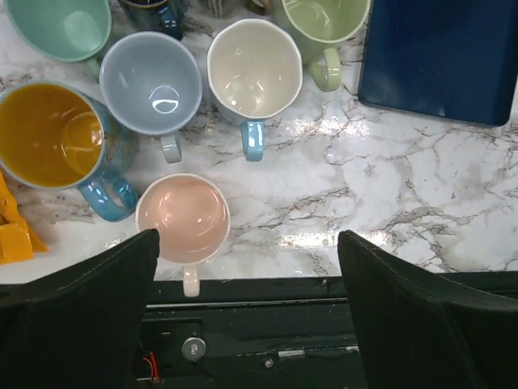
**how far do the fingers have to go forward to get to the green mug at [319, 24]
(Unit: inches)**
12.7 in.

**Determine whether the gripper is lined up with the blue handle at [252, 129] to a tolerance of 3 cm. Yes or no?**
no

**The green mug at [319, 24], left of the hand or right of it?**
Pretty sure it's right.

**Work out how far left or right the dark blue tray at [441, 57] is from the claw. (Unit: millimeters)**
Something like 240 mm to the right.

